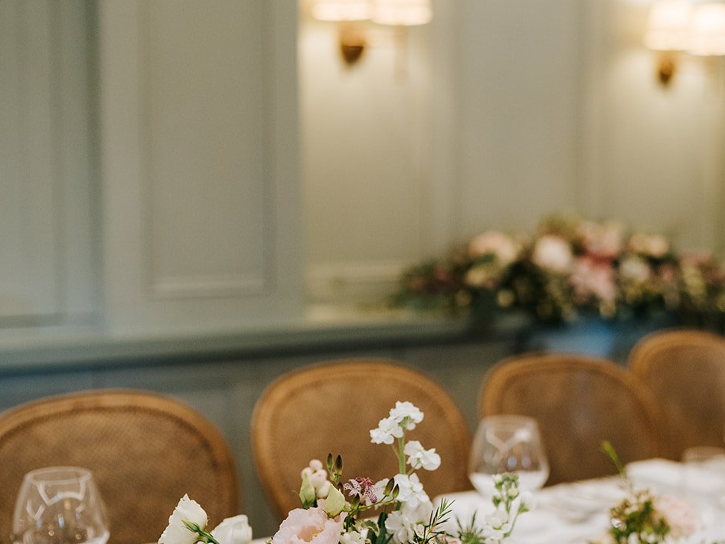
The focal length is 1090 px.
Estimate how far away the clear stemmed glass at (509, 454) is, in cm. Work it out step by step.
Endpoints: (489, 416), (489, 496)
Real size ≈ 11.2 cm
Apparent size = 496 - 416 = 80 px
Distance from the camera = focal length × real size / apparent size = 1090 × 11.2 / 80 = 152.6 cm
